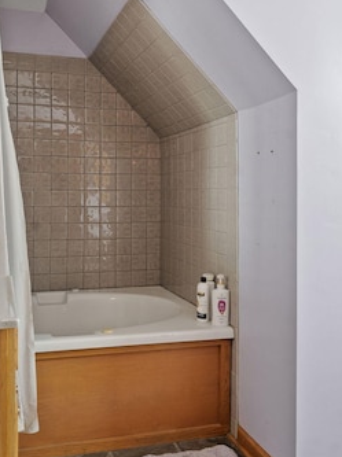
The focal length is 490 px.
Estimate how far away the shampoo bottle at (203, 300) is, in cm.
245.1
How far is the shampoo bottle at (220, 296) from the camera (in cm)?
236.1
